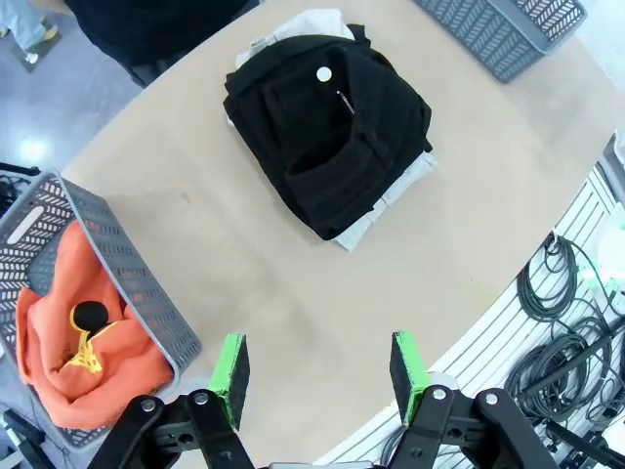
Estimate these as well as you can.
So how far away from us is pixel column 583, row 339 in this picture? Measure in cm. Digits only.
58.4
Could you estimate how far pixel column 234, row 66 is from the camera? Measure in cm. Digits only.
48.5
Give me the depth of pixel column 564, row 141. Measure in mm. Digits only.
493
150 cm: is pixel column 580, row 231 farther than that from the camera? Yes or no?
No
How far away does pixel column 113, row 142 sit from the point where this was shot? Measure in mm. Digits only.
472
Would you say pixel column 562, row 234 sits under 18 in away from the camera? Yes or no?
No
